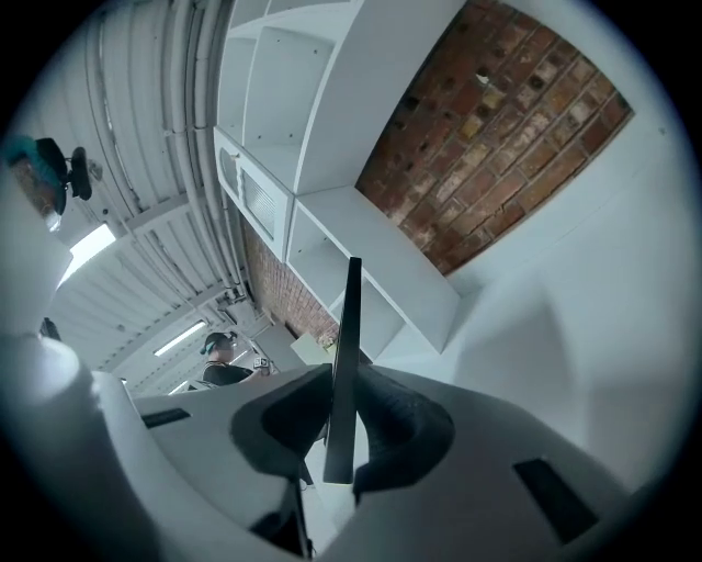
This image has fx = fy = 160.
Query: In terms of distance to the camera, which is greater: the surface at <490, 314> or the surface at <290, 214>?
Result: Probably the surface at <290, 214>.
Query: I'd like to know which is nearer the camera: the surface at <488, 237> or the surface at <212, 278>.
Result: That's the surface at <488, 237>.
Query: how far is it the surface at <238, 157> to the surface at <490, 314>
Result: They're about 32.9 inches apart.
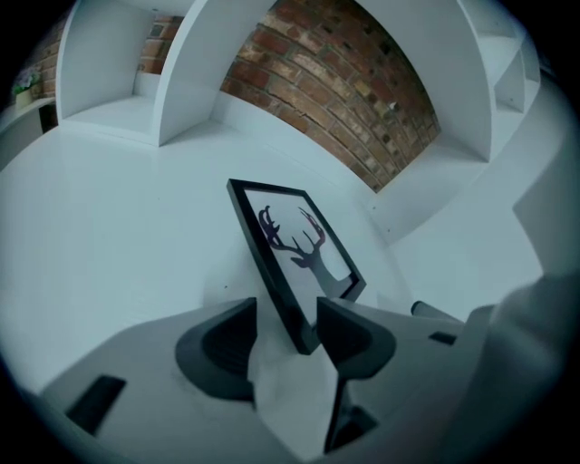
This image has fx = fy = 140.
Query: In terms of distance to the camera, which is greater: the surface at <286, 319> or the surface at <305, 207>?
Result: Probably the surface at <305, 207>.
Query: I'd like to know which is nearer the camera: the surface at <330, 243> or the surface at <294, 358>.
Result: That's the surface at <294, 358>.
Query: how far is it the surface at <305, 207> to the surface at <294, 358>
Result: They're about 8.1 inches apart.
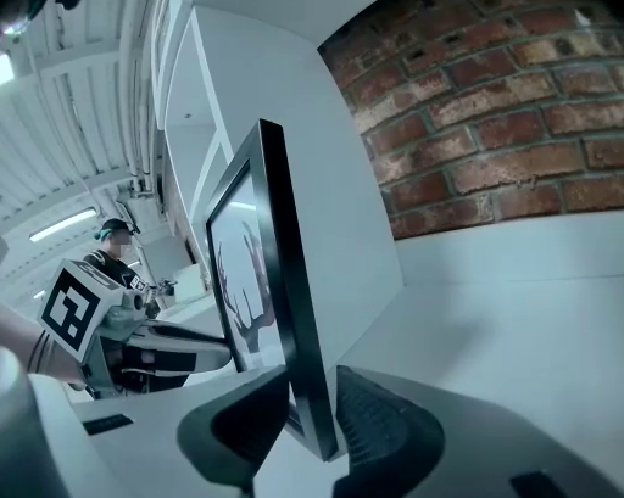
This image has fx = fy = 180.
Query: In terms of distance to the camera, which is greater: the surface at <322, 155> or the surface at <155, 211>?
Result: Probably the surface at <155, 211>.
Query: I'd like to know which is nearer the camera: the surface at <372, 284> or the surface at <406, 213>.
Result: That's the surface at <372, 284>.
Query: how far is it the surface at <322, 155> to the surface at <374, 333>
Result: They're about 8.5 inches apart.
